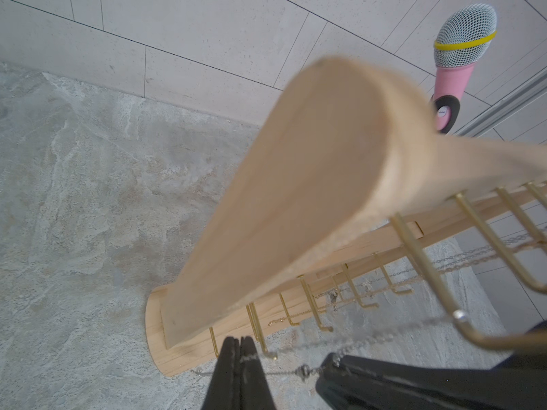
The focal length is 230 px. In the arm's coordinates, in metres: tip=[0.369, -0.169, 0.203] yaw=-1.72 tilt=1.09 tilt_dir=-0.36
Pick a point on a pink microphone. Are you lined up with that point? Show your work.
Pink microphone: pixel (468, 31)
Where the gripper would land if lowered straight down: (175, 363)
Error right in the image ≈ 0.219 m
Error up in the image ≈ 0.272 m
Image right, in the arm's axes = (cos(yaw), sin(yaw)) = (cos(-1.72), sin(-1.72)) = (-0.149, -0.989)
Image up, in the arm's axes = (-sin(yaw), cos(yaw)) = (0.989, -0.149)
Move = error right × image right + error up × image up = 0.219 × (-0.149, -0.989) + 0.272 × (0.989, -0.149) = (0.236, -0.257) m
Target = tip + move = (0.369, -0.169) + (0.236, -0.257) = (0.605, -0.426) m
Distance to move = √(0.236² + (-0.257)²) = 0.349 m
Lined up (within 0.02 m)? 0.349 ≥ 0.02, so no
